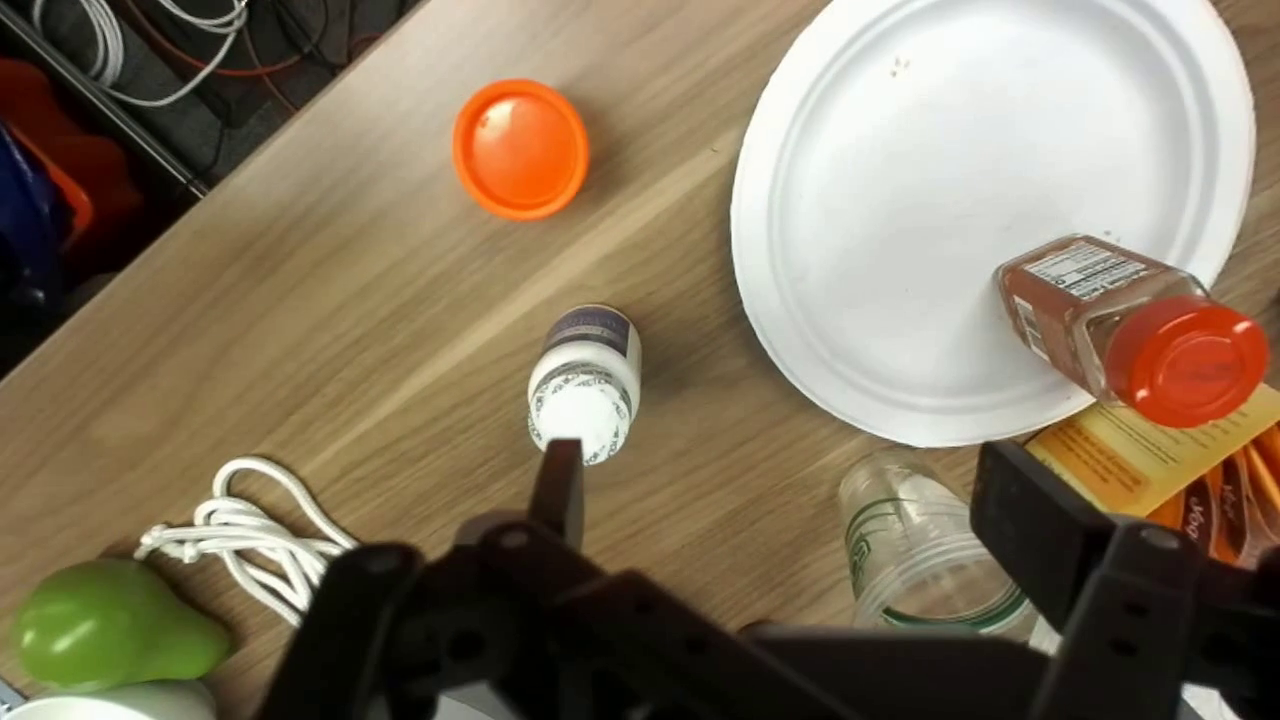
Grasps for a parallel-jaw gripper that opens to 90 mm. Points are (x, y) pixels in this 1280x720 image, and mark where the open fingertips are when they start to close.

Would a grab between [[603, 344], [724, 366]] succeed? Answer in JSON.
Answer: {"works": false, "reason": "finger_hits_object"}

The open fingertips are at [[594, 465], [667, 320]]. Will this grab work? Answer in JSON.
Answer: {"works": true}

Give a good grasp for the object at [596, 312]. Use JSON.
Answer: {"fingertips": [[511, 360], [664, 396]]}

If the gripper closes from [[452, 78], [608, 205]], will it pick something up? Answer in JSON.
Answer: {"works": true}

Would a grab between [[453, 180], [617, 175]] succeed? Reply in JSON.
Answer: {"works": true}

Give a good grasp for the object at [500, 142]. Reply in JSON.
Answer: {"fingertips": [[486, 59], [576, 225]]}

